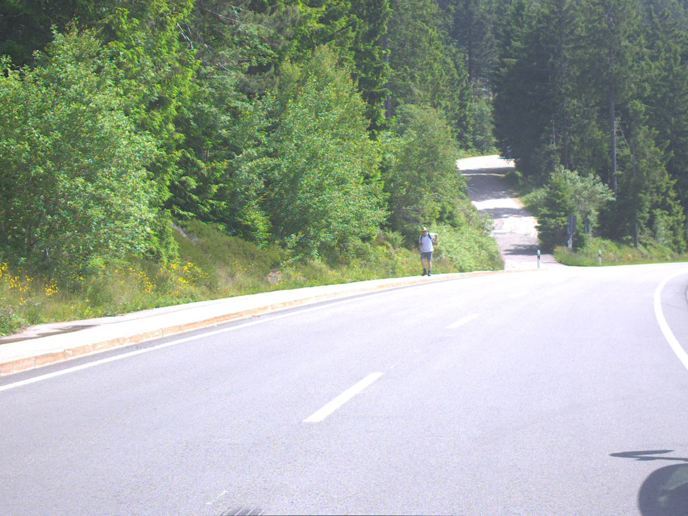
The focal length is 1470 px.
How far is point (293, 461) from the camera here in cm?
973

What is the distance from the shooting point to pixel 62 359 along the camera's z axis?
16783mm

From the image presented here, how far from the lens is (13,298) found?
23.3 meters

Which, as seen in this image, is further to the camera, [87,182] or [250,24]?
[250,24]

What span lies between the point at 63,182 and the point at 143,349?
7818 millimetres

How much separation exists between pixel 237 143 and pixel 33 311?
25486 mm

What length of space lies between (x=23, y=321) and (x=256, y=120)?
77.4 ft

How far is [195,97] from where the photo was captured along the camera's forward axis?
4217 cm

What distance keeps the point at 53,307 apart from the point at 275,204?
26024 mm

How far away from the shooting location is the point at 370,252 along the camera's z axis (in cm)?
5345

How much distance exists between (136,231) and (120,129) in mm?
2215

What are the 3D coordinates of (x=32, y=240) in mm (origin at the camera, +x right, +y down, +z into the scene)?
(-5953, -328, 28086)

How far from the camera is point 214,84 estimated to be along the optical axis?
4442cm

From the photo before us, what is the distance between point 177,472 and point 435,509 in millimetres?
1893

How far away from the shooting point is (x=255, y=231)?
145ft

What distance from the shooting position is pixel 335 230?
47500 millimetres

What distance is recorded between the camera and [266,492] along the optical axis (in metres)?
8.60

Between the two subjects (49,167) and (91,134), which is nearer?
(49,167)

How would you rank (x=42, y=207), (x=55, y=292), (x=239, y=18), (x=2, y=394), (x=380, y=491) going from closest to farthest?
(x=380, y=491), (x=2, y=394), (x=55, y=292), (x=42, y=207), (x=239, y=18)

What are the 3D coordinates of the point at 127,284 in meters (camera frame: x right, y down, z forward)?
(-4.00, 0.49, 27.23)

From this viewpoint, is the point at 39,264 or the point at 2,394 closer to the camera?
the point at 2,394

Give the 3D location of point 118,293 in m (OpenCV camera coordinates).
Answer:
(-4.24, 0.66, 27.55)

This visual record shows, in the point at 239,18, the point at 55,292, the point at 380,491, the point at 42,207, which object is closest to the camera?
the point at 380,491
